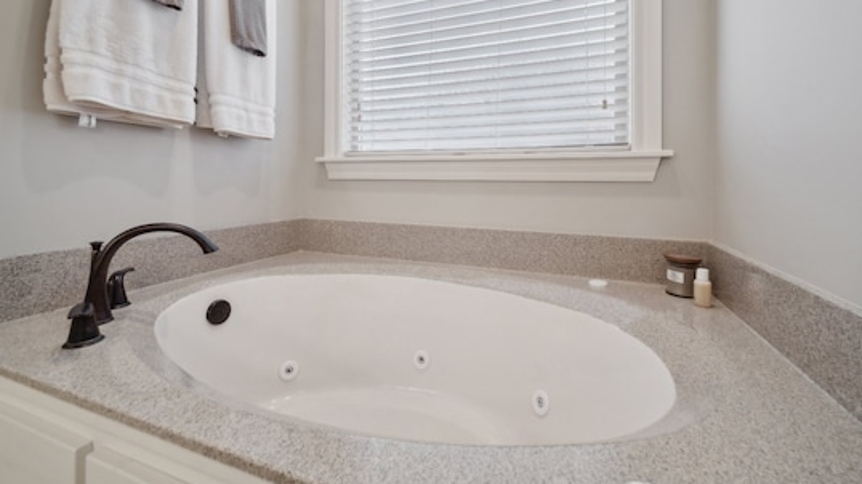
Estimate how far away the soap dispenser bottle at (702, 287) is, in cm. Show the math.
Edges: (703, 267), (703, 307)
Real span ≈ 10.7 cm
Apparent span = 307 - 267 = 40 px
Focal length ≈ 360 px
Depth = focal length · real span / apparent span = 360 · 10.7 / 40 = 96.3 cm
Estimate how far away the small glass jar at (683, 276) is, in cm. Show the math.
Edges: (683, 255), (683, 298)
Real span ≈ 12.3 cm
Apparent span = 298 - 255 = 43 px
Depth = focal length · real span / apparent span = 360 · 12.3 / 43 = 103.0 cm
